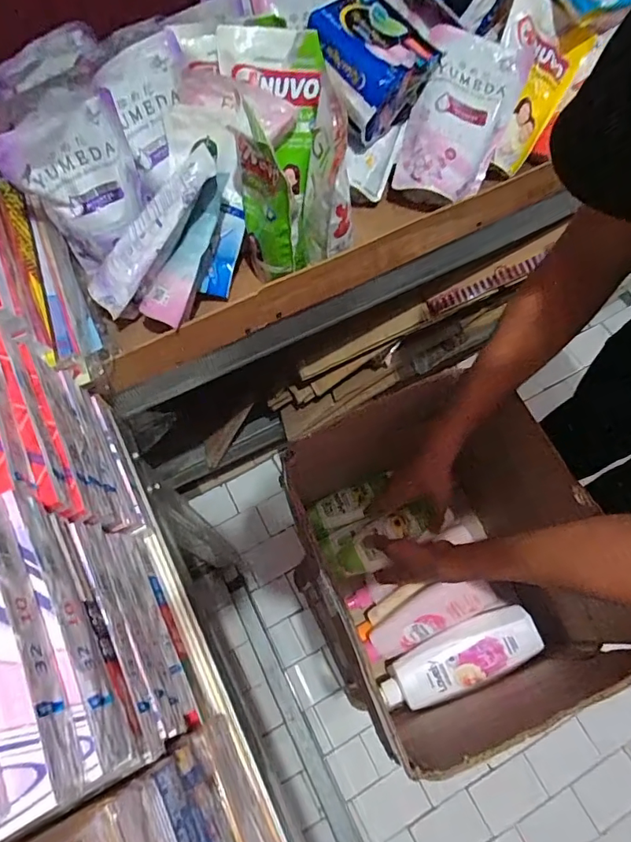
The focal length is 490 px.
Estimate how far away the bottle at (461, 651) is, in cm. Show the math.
Endpoints: (383, 700), (535, 624)
Physical size ≈ 23.6 cm
Size in pixels = √((535 − 383)² + (700 − 624)²) = 170 px
Depth = focal length × physical size ÷ size in pixels = 490 × 23.6 ÷ 170 = 68.0 cm
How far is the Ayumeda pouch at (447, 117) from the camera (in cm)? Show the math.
Endpoints: (489, 39), (424, 202)
Physical size ≈ 22.8 cm
Size in pixels = √((489 − 424)² + (202 − 39)²) = 175 px
Depth = focal length × physical size ÷ size in pixels = 490 × 22.8 ÷ 175 = 63.8 cm
